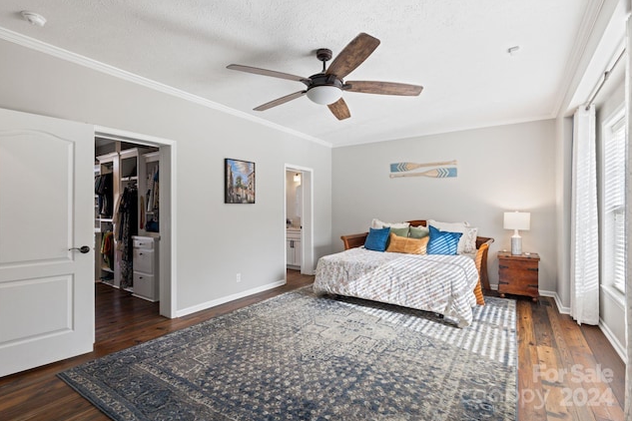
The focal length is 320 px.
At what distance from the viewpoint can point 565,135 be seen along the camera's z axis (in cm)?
386

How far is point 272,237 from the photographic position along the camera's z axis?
501 centimetres

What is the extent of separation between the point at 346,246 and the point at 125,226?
11.4ft

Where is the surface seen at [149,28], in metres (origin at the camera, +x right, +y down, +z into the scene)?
(-1.27, -1.39, 2.42)

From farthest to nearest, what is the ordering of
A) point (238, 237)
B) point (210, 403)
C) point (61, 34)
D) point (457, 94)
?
point (238, 237) → point (457, 94) → point (61, 34) → point (210, 403)

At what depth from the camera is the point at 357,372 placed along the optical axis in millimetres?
2418

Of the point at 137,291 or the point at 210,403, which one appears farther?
the point at 137,291

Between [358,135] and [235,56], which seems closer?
[235,56]

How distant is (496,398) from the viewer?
6.83 feet

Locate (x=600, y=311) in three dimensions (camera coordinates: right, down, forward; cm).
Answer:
(298, 106, 333)

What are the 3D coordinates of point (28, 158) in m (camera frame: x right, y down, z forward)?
(-2.28, -0.42, 2.52)

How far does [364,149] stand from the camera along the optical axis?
6168 millimetres

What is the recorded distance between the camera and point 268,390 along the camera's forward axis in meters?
2.18

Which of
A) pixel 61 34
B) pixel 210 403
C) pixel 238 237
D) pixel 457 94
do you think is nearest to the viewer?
pixel 210 403

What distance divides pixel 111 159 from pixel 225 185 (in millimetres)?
2570

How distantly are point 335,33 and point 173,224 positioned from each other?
2.63 meters

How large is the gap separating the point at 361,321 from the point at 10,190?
3.33 meters

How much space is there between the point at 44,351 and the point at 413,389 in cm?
290

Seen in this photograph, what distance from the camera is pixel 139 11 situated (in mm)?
2214

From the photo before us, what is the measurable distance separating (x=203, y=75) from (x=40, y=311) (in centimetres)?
253

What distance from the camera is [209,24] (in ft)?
7.76

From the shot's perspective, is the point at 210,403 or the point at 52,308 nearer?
the point at 210,403

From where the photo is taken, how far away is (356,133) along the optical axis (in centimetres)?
551
